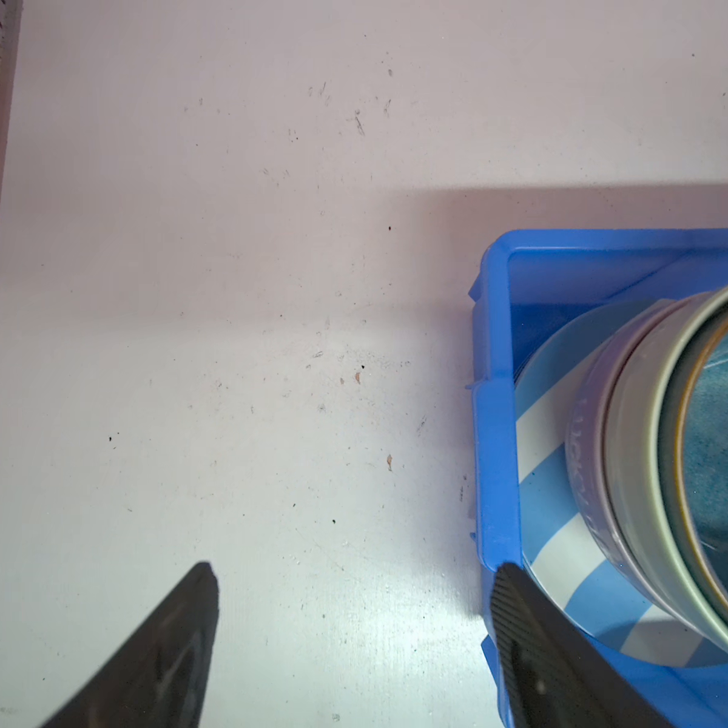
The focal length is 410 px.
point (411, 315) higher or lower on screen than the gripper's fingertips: higher
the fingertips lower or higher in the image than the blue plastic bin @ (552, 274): lower
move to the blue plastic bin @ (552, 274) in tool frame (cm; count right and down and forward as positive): 12.4, -1.8, 18.3
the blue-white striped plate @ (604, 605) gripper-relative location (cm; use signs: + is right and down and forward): 14.8, 14.1, 9.0
